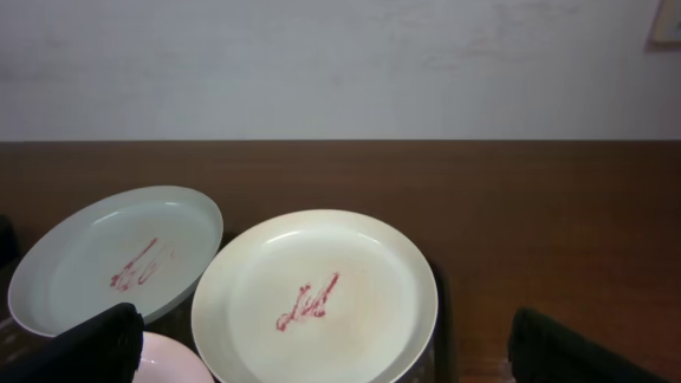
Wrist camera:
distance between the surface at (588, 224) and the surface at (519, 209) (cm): 6.6
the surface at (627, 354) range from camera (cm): 27.9
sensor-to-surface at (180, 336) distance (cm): 30.0
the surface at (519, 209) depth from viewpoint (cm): 44.2
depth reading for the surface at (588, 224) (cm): 41.4
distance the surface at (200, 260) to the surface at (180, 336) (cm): 7.6
